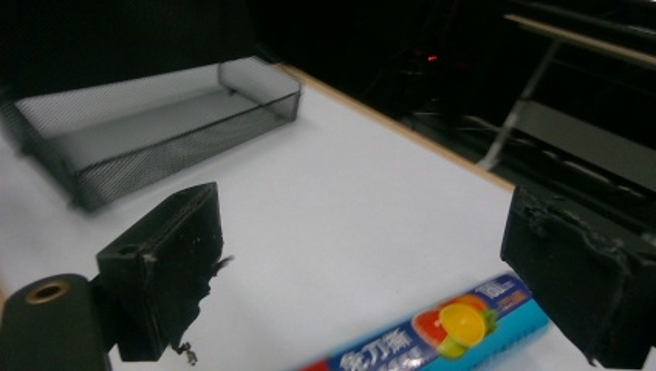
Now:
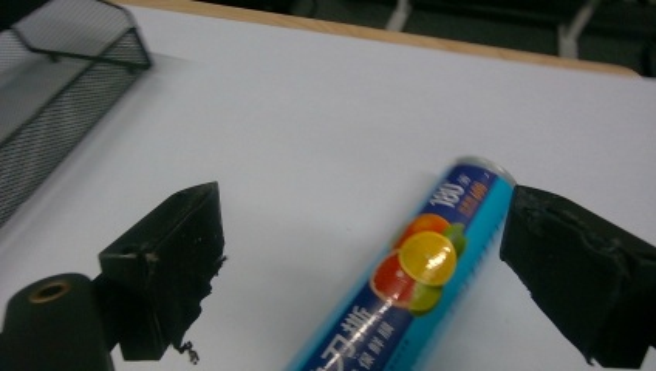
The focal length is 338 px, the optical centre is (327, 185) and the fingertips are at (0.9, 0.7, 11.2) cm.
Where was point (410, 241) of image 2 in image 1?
[452, 307]
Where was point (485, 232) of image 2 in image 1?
[514, 330]
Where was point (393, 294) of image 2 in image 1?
[427, 334]
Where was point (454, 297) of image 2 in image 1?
[476, 364]
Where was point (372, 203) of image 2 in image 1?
[423, 279]
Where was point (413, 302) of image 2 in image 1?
[441, 347]
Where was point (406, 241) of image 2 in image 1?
[448, 306]
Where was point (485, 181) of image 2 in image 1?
[524, 292]
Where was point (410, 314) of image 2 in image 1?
[436, 354]
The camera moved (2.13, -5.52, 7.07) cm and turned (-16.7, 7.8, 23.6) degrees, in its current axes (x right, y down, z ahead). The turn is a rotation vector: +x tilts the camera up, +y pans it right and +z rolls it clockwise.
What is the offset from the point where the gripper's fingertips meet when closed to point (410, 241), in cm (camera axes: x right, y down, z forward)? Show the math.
Match in image 1: (452, 307)
Lens distortion: small
Corrected for the turn = (452, 307) rotated by (16.7, -7.8, -23.6) degrees = (415, 158)
Shift in y = 158 - 241 = -83 px
Pixels from centre = 158 - 185 = -27 px
Depth = (focal length * move down - pixels from centre * move ahead) / shift = (338 * (-5.52) - (-27) * 7.07) / (-83) = (-1865.76 - (-190.89)) / (-83) = -1674.87 / (-83) = 20.2 cm
Right of the camera = (x - centre x) * depth / focal length = (410 - 327) * 20.2 / 338 = 5.0 cm
Down from the camera = (y - centre y) * depth / focal length = (241 - 185) * 20.2 / 338 = 3.3 cm
Offset = (right, down, depth) - fingertips = (5.0, 3.3, 20.2) - (0.9, 0.7, 11.2) = (4.1, 2.6, 9.0) cm
Would closing now pinch that exact spot? no
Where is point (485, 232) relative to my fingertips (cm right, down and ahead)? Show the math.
Match in image 1: (514, 330)
Lens distortion: small
Corrected for the turn = (514, 330) rotated by (16.7, -7.8, -23.6) degrees = (470, 154)
Shift in y = 154 - 232 = -78 px
Pixels from centre = 154 - 185 = -31 px
Depth = (focal length * move down - pixels from centre * move ahead) / shift = (338 * (-5.52) - (-31) * 7.07) / (-78) = (-1865.76 - (-219.17)) / (-78) = -1646.59 / (-78) = 21.1 cm
Right of the camera = (x - centre x) * depth / focal length = (485 - 327) * 21.1 / 338 = 9.9 cm
Down from the camera = (y - centre y) * depth / focal length = (232 - 185) * 21.1 / 338 = 2.9 cm
Offset = (right, down, depth) - fingertips = (9.9, 2.9, 21.1) - (0.9, 0.7, 11.2) = (9.0, 2.2, 9.9) cm
Would closing now pinch that exact spot? no
